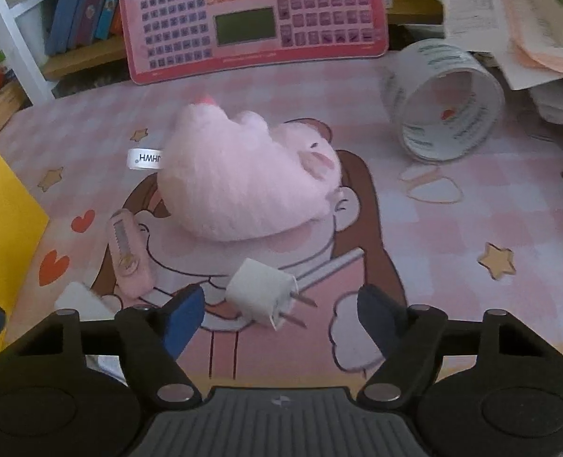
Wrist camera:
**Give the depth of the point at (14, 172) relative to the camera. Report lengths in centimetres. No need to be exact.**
Somewhere near 34 cm.

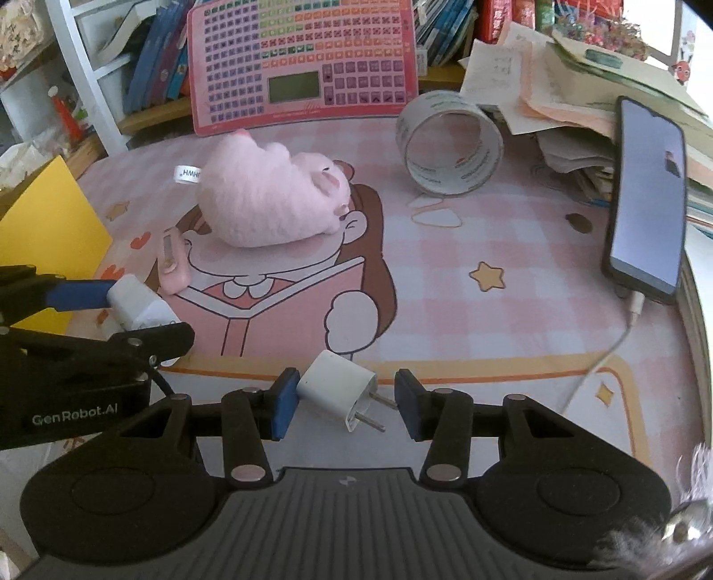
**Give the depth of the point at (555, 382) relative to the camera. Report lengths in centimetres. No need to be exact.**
Somewhere near 16 cm.

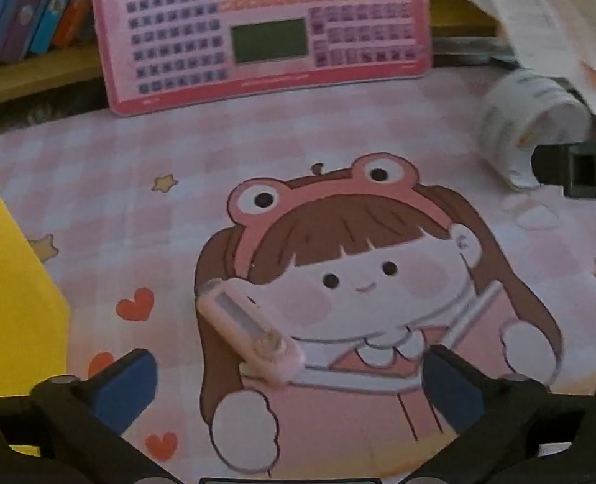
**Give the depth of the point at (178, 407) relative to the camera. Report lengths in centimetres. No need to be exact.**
Somewhere near 23 cm.

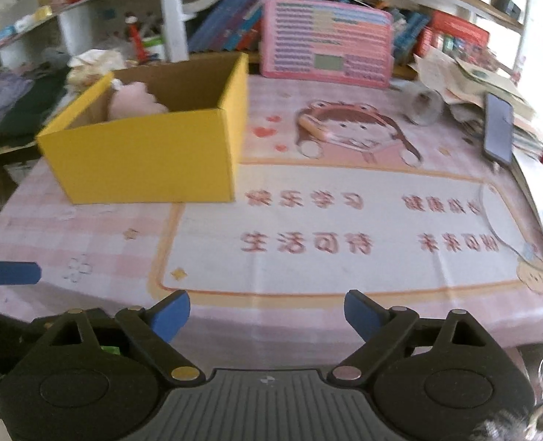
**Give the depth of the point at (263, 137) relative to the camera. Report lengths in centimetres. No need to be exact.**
Somewhere near 41 cm.

